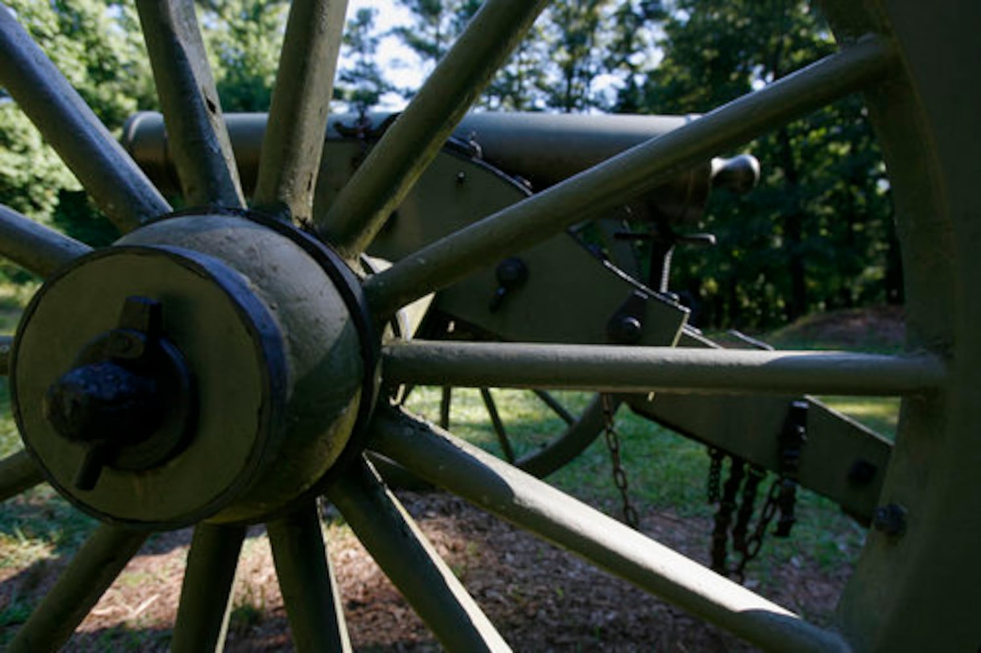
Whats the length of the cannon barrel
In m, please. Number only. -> 1.83
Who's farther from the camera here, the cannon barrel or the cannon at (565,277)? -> cannon barrel
